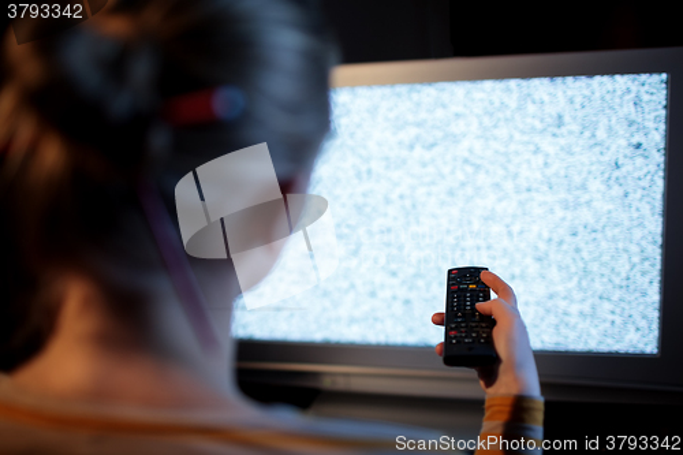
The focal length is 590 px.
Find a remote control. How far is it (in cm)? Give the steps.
Location: (467, 320)
Opposite edges: (463, 267), (470, 365)
Apparent span = sqrt((470 - 463)^2 + (365 - 267)^2) = 98 px
Physical span: about 12.5 cm
Depth = focal length * physical span / apparent span = 590 * 12.5 / 98 = 75.3 cm
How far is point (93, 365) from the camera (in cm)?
53.9
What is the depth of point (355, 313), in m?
0.92
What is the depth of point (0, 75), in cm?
52.0
